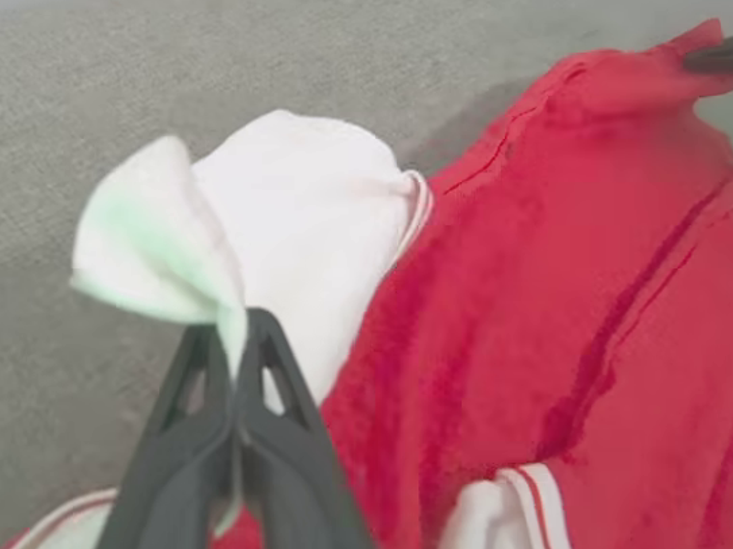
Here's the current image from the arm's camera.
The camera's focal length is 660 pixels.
Let me know how far beyond the spot at pixel (x=33, y=93) the spot at pixel (x=411, y=119) sits along the viewing direction.
A: 0.043m
B: 0.076m
C: 0.025m
D: 0.132m
Answer: B
Next: depth of the spot at pixel (x=438, y=38) minus depth of the spot at pixel (x=80, y=412).
A: 0.104m
B: 0.197m
C: 0.371m
Answer: B
Determine the distance from the spot at pixel (x=33, y=93) to the spot at pixel (x=316, y=22).
A: 0.115m
B: 0.169m
Answer: B
What's the depth to the spot at pixel (x=316, y=22)?
A: 0.668m
B: 0.369m
Answer: B
